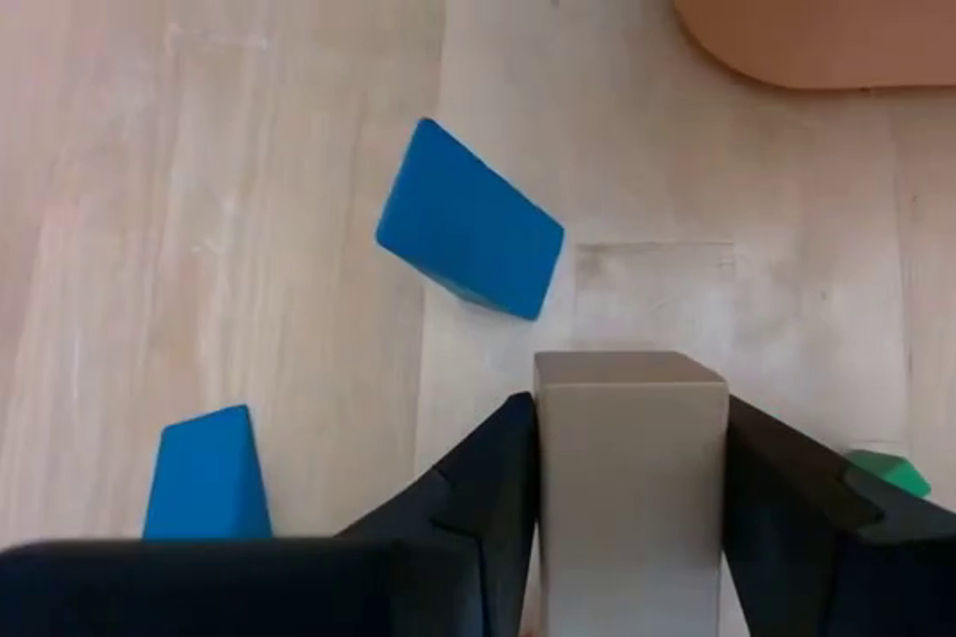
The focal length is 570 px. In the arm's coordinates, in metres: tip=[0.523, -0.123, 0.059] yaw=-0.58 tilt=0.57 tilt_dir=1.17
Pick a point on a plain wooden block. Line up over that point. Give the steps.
Plain wooden block: at (631, 464)
Spot straight below the gripper: (618, 417)
Error right in the image ≈ 0.003 m
Error up in the image ≈ -0.008 m
Image right, in the arm's axes = (cos(yaw), sin(yaw)) = (cos(-0.58), sin(-0.58)) = (0.836, -0.548)
Image up, in the arm's axes = (-sin(yaw), cos(yaw)) = (0.548, 0.836)
Move = error right × image right + error up × image up = 0.003 × (0.836, -0.548) + (-0.008) × (0.548, 0.836) = (-0.002, -0.008) m
Goal = tip + move = (0.523, -0.123) + (-0.002, -0.008) = (0.521, -0.131) m
Length of the move = √((-0.002)² + (-0.008)²) = 0.008 m
Lined up already (within 0.02 m)? 0.008 < 0.02, so yes
